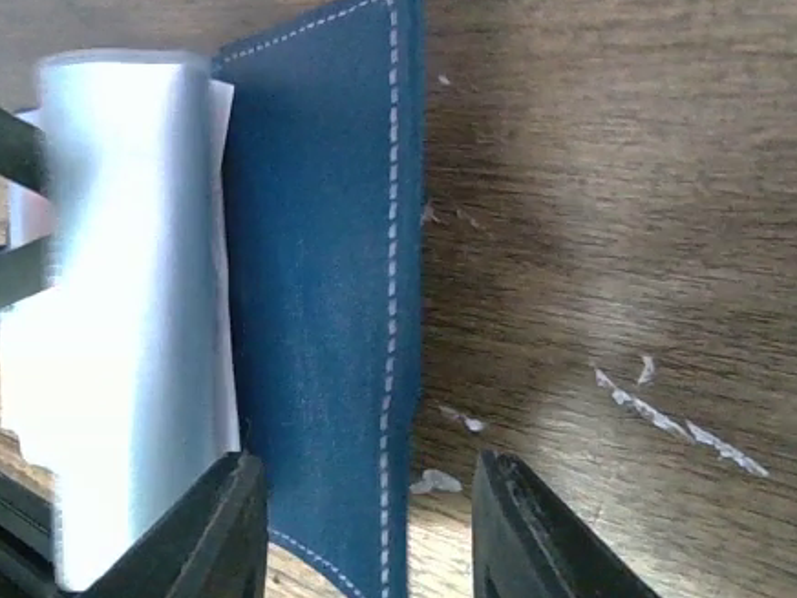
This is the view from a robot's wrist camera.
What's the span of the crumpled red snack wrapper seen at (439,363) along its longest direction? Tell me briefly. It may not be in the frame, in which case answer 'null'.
null
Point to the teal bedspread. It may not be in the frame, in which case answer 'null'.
null
